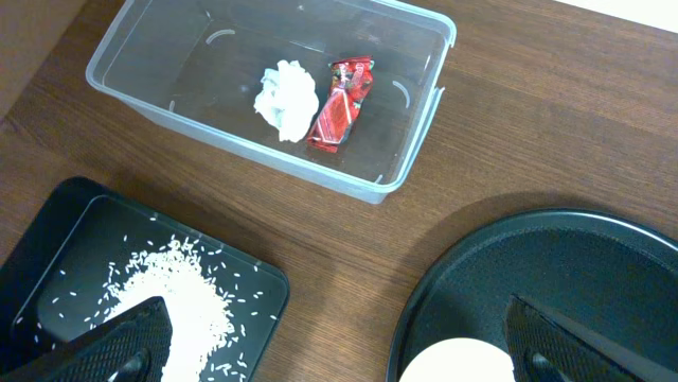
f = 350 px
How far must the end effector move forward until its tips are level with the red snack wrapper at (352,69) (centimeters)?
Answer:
34.6 cm.
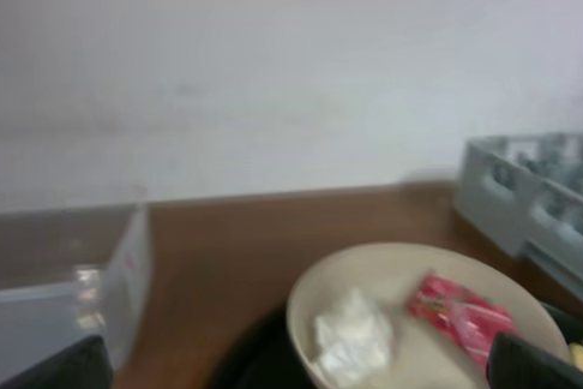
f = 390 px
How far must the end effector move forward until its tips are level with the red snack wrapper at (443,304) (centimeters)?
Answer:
20.8 cm.
